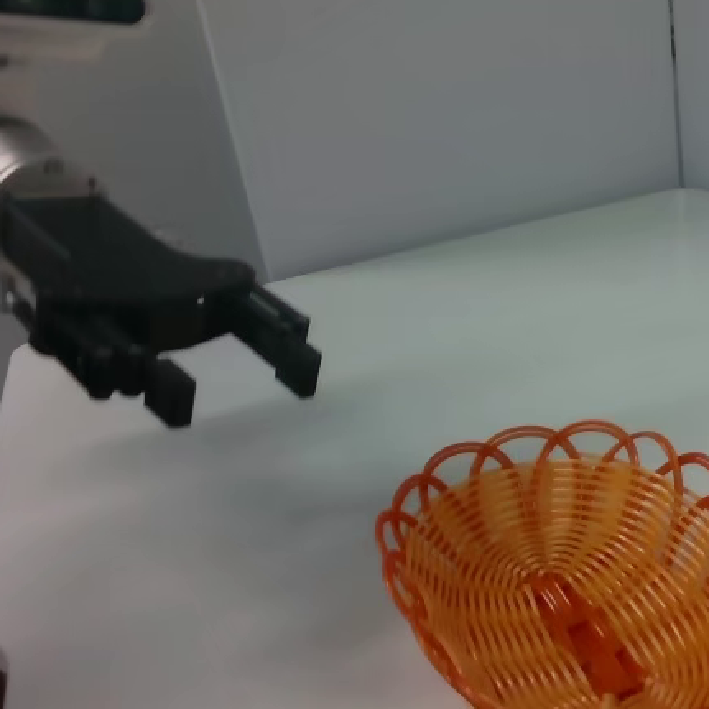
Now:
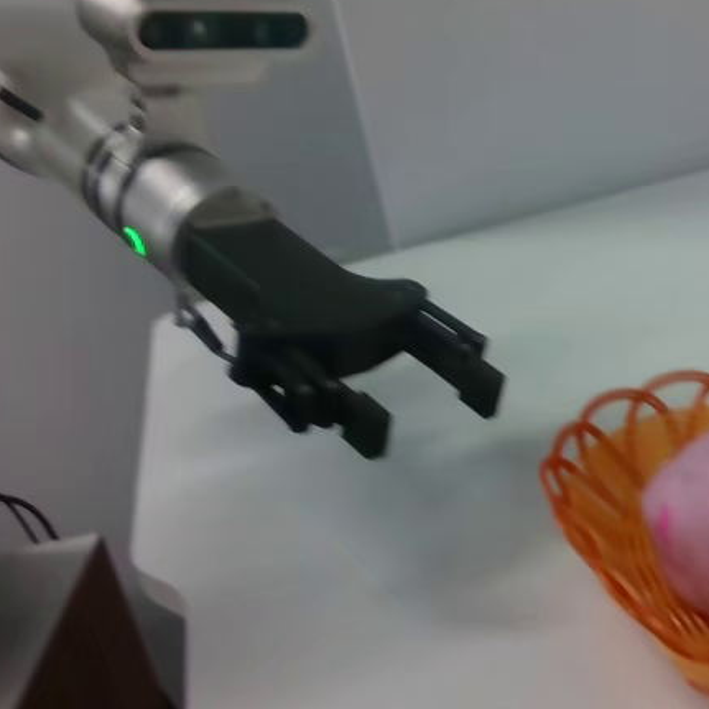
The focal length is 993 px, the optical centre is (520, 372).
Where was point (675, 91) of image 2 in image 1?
[556, 131]
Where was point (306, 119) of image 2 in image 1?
[186, 137]
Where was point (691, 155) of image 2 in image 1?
[572, 194]
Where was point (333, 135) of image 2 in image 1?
[213, 155]
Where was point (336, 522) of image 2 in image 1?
[176, 573]
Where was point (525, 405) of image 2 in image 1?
[384, 450]
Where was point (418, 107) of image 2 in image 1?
[298, 135]
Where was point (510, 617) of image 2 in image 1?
[342, 678]
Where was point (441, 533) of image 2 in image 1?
[283, 587]
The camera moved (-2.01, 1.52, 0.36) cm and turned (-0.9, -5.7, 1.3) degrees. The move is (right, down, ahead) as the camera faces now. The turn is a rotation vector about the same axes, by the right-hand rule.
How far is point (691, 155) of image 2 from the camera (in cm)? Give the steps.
Same point in image 1: (572, 194)
Lens distortion: small
Corrected for the turn = (572, 194) rotated by (0.9, 5.7, -1.3) degrees = (668, 174)
Parallax in x = 668 - 691 = -23 px
Pixels from centre = 668 - 520 = 148 px
Depth = (focal length * move right - pixels from centre * move ahead) / parallax = (993 * (-2.01) - 148 * 0.36) / (-23) = (-1995.93 - 53.28) / (-23) = -2049.21 / (-23) = 89.1 cm
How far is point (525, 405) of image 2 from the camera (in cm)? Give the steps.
Same point in image 1: (384, 450)
Lens distortion: small
Corrected for the turn = (384, 450) rotated by (0.9, 5.7, -1.3) degrees = (485, 436)
Parallax in x = 485 - 525 = -40 px
Pixels from centre = 485 - 520 = -35 px
Depth = (focal length * move right - pixels from centre * move ahead) / parallax = (993 * (-2.01) - (-35) * 0.36) / (-40) = (-1995.93 - (-12.6)) / (-40) = -1983.33 / (-40) = 49.6 cm
